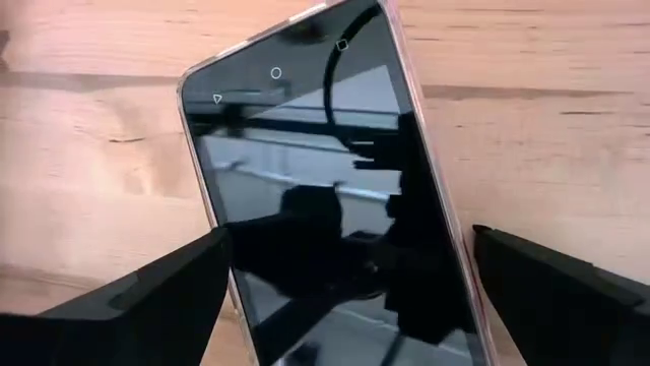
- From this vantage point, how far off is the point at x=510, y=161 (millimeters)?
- around 90 mm
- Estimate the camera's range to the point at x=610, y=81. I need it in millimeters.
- around 85 mm
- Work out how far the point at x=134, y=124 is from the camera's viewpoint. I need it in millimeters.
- around 107 mm
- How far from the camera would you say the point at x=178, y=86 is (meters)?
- around 0.101 m
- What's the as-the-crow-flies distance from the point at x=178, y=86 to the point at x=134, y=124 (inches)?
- around 0.8 in
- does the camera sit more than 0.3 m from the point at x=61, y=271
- no
